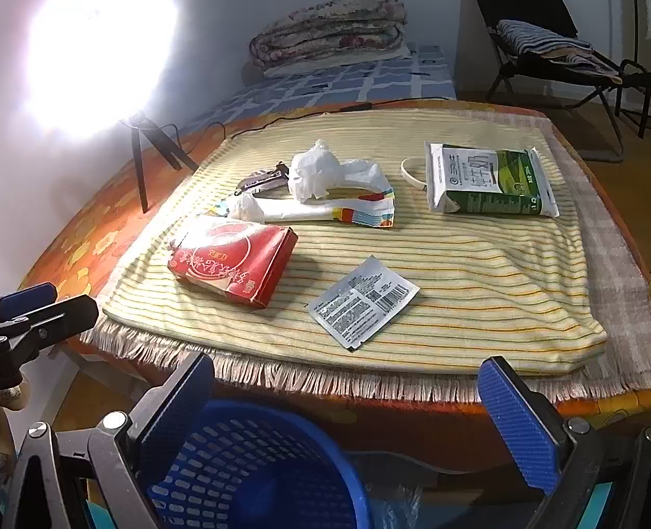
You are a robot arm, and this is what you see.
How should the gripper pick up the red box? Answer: Grip its sides gently to avoid crushing it.
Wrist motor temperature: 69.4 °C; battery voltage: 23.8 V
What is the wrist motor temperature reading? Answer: 69.4 °C
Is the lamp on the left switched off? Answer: No, it's lit.
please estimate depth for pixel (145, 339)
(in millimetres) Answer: About 290 mm.
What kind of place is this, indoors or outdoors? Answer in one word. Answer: Indoors
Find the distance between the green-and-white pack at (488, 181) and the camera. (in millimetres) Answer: That's 298 mm.
